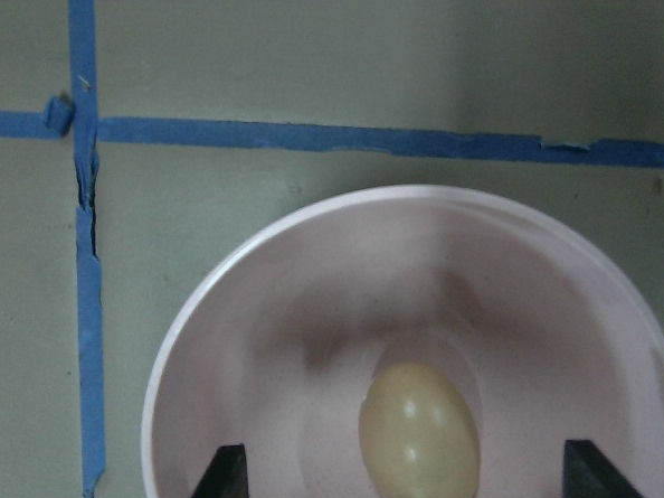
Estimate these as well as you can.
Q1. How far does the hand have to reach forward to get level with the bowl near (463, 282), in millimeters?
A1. 37

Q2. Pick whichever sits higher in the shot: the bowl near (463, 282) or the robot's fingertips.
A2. The bowl near (463, 282)

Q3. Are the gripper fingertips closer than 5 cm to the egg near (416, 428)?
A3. Yep

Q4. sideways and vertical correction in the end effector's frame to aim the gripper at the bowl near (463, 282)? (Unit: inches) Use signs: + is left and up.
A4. (-1, 2)

